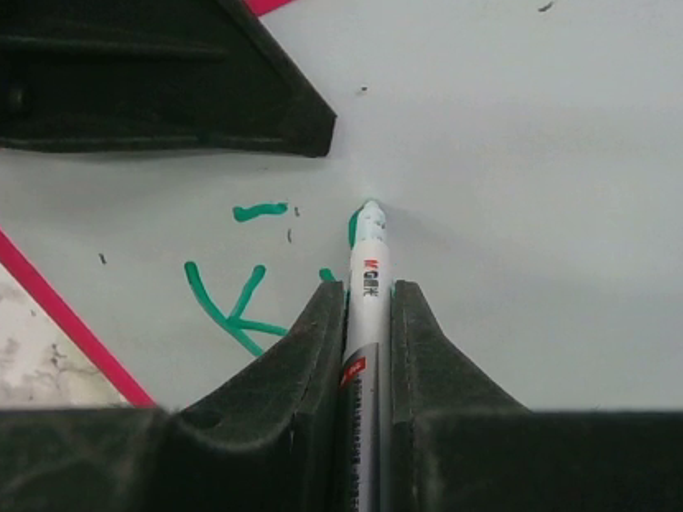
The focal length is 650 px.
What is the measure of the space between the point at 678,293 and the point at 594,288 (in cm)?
3.3

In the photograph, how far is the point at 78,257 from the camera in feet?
0.622

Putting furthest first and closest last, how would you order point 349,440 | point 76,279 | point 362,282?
point 76,279
point 362,282
point 349,440

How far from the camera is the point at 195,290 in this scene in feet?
0.652

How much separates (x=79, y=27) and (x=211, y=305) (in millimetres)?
91

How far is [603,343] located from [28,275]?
19.2cm

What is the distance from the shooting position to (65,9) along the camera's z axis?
0.449 feet

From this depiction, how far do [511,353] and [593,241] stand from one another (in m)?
0.052

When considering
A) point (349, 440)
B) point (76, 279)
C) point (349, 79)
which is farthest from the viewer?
point (76, 279)

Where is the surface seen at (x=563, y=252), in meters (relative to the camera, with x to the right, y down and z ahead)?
(0.069, -0.001, 0.197)

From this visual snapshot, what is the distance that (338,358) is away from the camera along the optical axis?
0.370 ft

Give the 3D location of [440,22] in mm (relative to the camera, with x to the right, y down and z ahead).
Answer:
(24, -58, 154)

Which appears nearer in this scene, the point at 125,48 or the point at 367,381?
the point at 367,381

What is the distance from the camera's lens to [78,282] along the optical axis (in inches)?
7.63

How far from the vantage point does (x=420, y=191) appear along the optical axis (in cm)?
18.3

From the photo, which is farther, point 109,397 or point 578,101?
point 109,397

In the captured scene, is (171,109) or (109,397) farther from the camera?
(109,397)

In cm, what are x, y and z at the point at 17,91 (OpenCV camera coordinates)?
(-6.8, -3.5, 14.0)

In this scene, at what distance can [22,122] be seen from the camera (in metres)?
0.145

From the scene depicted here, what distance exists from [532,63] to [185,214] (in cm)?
10.3

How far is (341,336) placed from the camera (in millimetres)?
121

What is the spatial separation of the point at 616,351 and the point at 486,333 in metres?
0.061

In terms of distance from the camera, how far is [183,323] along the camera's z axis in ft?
0.673
